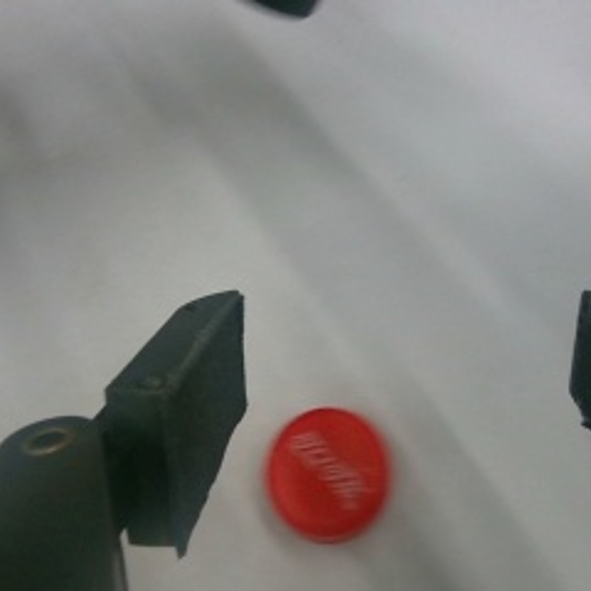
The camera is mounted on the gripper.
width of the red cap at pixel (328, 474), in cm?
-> 2.8 cm
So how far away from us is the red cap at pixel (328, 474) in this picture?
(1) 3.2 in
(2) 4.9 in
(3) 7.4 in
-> 2
